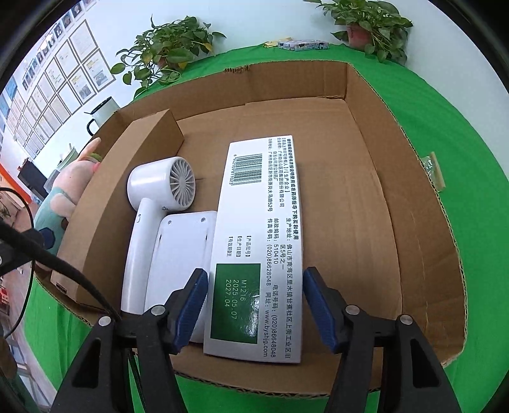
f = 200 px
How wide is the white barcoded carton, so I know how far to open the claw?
2.4 inches
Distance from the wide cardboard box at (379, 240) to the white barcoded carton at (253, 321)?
4.8 inches
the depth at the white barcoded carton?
4.2 inches
